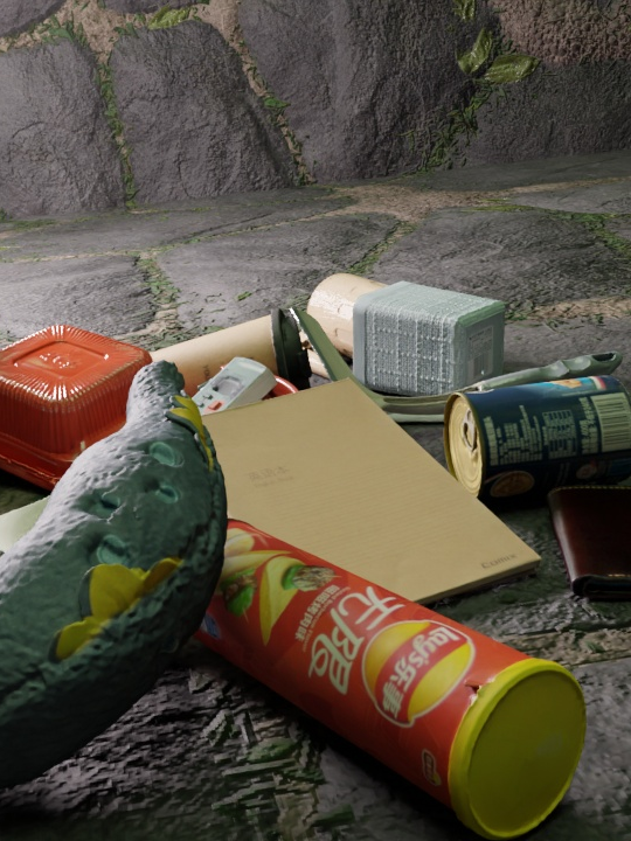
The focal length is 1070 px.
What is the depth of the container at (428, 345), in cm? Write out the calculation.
Opposite edges: (352, 335), (504, 335)
True size ≈ 13.8 cm
Apparent size = 504 − 352 = 152 px
Distance from the camera = focal length × true size / apparent size = 1070 × 13.8 / 152 = 97.1 cm
